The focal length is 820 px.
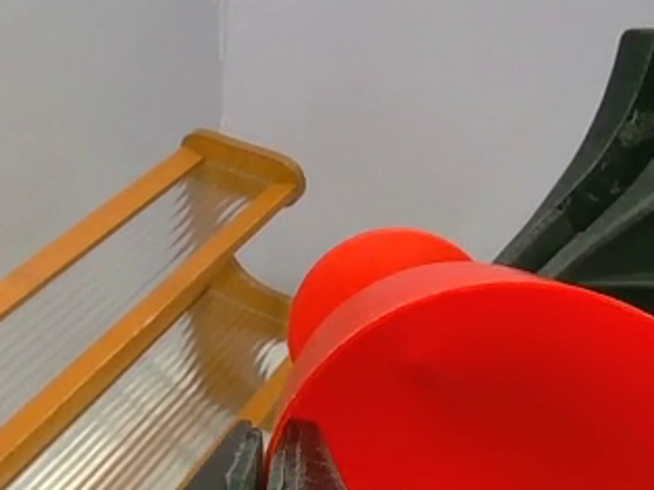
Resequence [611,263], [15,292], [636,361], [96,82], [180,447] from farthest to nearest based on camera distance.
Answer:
[180,447], [96,82], [15,292], [611,263], [636,361]

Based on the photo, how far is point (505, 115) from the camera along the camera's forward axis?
73.8 centimetres

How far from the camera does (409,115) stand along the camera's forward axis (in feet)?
2.57

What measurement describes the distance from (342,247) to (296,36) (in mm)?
557

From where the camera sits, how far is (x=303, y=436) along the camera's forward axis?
0.13m

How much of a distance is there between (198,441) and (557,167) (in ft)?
1.39

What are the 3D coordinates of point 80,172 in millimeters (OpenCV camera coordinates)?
(-216, -63, 720)

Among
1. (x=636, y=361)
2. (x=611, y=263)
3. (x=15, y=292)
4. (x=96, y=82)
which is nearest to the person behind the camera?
(x=636, y=361)

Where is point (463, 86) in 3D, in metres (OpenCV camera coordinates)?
(0.120, -0.138, 0.744)

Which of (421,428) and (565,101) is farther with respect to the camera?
(565,101)

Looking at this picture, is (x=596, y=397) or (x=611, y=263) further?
(x=611, y=263)

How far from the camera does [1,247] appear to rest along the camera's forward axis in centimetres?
66.2

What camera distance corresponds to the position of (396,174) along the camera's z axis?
2.701 ft

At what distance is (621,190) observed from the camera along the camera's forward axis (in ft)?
0.93

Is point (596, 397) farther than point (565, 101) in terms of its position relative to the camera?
No

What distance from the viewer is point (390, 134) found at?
805 millimetres

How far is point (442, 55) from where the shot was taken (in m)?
0.74

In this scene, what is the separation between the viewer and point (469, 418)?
0.16 metres

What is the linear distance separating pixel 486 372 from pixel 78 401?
34.4cm

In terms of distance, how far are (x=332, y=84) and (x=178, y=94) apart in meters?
0.15

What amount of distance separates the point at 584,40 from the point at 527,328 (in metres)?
0.58

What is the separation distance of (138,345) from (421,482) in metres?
0.35

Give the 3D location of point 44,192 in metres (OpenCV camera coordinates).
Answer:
(-0.238, -0.043, 0.691)
